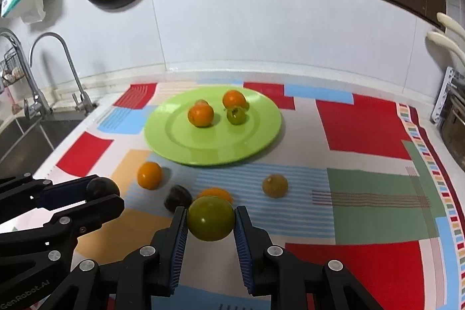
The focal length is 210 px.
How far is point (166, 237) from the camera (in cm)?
8.8
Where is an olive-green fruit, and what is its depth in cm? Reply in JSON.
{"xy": [211, 218], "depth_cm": 10.4}
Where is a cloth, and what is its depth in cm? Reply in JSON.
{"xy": [367, 131], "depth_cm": 28.3}
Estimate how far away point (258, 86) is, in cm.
39.5
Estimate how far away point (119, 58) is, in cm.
45.9
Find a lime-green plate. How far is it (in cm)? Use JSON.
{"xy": [174, 141], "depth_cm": 30.2}
